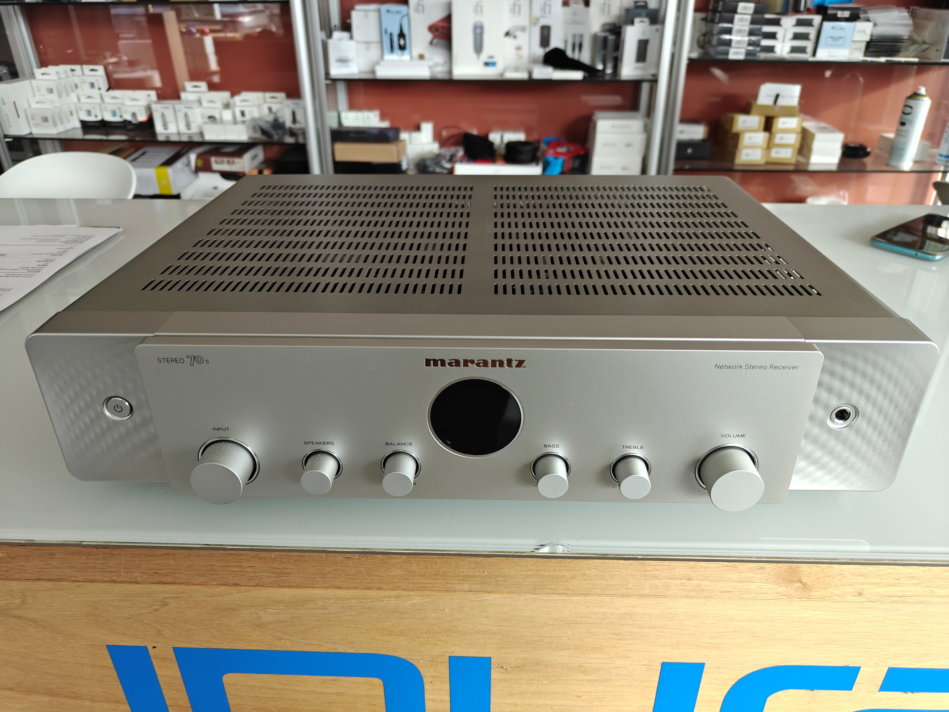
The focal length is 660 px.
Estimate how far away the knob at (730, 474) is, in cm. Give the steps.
Edges: (714, 449), (745, 509)
Physical size ~ 3.4 cm
Size in the image = sqrt((745 - 714)**2 + (509 - 449)**2) = 68 px
Depth = focal length * physical size / size in the image = 660 * 3.4 / 68 = 33.0 cm
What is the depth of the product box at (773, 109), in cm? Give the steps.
Edges: (748, 106), (799, 112)
Physical size ~ 15.8 cm
Size in the image = sqrt((799 - 748)**2 + (112 - 106)**2) = 51 px
Depth = focal length * physical size / size in the image = 660 * 15.8 / 51 = 204.5 cm
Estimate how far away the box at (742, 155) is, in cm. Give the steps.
Edges: (720, 155), (765, 156)
Physical size ~ 14.5 cm
Size in the image = sqrt((765 - 720)**2 + (156 - 155)**2) = 45 px
Depth = focal length * physical size / size in the image = 660 * 14.5 / 45 = 212.7 cm
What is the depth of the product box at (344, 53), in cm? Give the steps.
Edges: (339, 30), (343, 76)
Physical size ~ 13.4 cm
Size in the image = sqrt((343 - 339)**2 + (76 - 30)**2) = 46 px
Depth = focal length * physical size / size in the image = 660 * 13.4 / 46 = 192.3 cm
